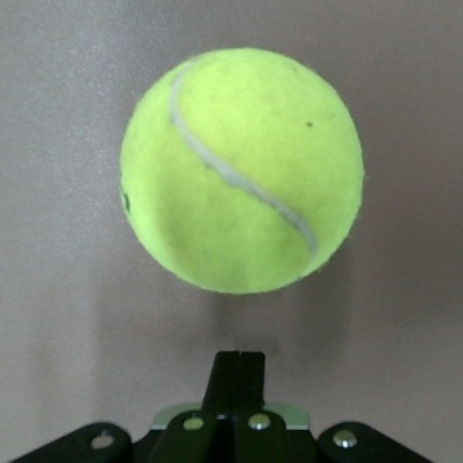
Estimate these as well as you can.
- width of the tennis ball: 2.6 inches
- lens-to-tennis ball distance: 4.8 inches
